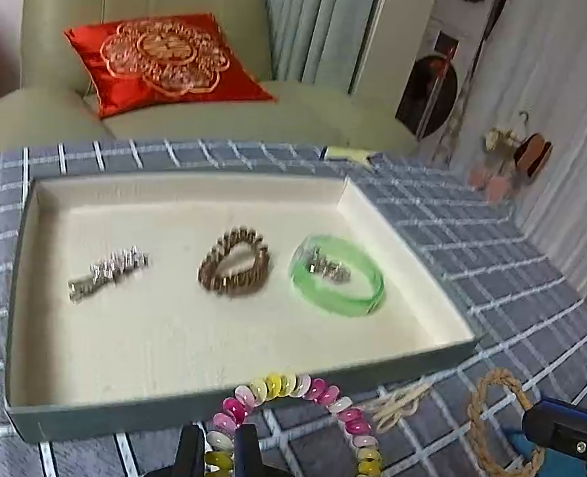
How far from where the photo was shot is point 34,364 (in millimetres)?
174

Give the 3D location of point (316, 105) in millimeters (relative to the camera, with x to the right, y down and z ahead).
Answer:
(67, -345, 1014)

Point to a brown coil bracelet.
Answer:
(235, 272)

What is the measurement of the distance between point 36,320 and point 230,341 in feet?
0.386

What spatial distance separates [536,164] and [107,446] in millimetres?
2385

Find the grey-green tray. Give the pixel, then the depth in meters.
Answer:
(149, 409), 0.158 meters

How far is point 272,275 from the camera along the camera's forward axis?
0.290m

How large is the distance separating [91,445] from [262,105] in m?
0.861

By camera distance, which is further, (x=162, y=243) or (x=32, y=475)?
(x=162, y=243)

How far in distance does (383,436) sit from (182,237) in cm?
19.9

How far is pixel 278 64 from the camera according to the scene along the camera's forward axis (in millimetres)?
1355

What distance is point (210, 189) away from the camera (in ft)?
1.135

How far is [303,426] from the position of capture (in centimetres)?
20.1

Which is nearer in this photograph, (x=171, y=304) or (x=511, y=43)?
(x=171, y=304)

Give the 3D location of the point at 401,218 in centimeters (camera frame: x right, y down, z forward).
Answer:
(12.2, -2.6, 44.8)

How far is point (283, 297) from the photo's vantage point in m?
0.275

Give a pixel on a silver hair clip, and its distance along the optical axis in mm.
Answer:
(106, 274), 239 mm

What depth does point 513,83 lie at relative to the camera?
206.2 centimetres

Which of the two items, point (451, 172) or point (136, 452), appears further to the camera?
point (451, 172)

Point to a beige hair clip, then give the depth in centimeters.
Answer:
[397,402], 23.0 centimeters

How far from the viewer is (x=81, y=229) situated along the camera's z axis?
277 mm

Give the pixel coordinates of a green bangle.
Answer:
[338, 284]
